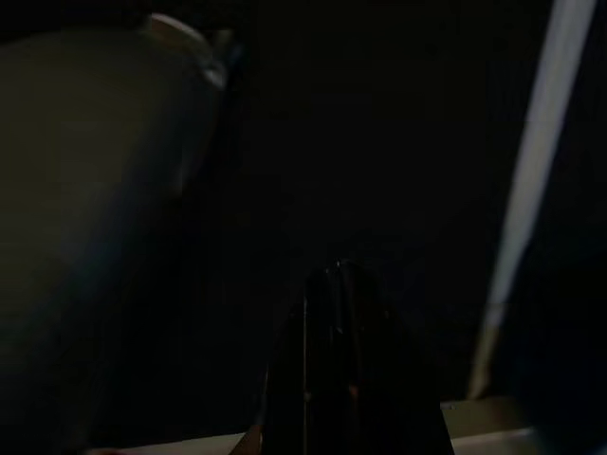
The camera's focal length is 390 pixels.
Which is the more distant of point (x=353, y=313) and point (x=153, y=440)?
point (x=153, y=440)
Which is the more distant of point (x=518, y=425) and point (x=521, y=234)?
point (x=518, y=425)
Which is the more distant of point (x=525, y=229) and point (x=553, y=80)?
point (x=525, y=229)
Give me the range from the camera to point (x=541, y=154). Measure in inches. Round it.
24 inches
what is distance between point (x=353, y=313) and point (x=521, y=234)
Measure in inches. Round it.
27 inches
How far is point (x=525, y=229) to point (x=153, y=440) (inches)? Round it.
32 inches
